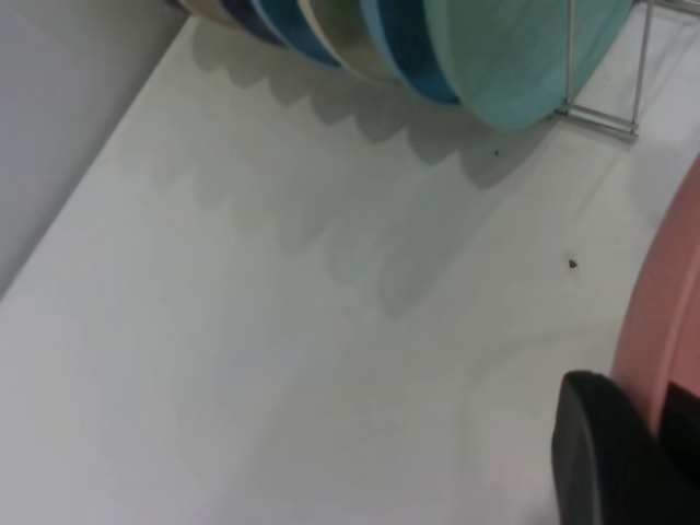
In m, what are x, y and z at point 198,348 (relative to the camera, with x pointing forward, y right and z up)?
(0.394, -0.093, -0.046)

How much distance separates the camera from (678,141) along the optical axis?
35.1 cm

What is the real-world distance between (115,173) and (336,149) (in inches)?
6.24

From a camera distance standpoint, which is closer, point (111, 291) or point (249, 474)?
point (249, 474)

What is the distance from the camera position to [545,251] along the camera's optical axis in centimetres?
35.5

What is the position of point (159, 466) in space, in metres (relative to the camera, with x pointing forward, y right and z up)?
(0.376, -0.110, -0.109)

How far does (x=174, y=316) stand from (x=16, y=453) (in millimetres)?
124

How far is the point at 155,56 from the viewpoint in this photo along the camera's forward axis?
0.498m

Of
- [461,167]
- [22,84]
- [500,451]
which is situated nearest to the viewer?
[500,451]

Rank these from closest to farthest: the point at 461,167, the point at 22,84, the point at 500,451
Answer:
the point at 500,451, the point at 461,167, the point at 22,84

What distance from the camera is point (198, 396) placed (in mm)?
384

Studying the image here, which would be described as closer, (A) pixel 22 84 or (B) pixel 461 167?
(B) pixel 461 167

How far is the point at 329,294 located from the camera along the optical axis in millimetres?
382

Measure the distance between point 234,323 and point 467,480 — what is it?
0.159 meters

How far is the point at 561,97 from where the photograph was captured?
351mm

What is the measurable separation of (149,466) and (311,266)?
5.67 inches

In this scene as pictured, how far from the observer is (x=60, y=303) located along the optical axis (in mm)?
435

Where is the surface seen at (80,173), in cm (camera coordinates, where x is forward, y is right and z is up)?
(48.1, -19.7, 6.9)

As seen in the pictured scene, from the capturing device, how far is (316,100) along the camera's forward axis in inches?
16.92

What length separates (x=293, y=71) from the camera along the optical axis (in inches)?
17.43

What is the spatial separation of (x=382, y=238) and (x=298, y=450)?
125 millimetres

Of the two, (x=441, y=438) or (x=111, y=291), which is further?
(x=111, y=291)

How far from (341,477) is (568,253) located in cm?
16.5
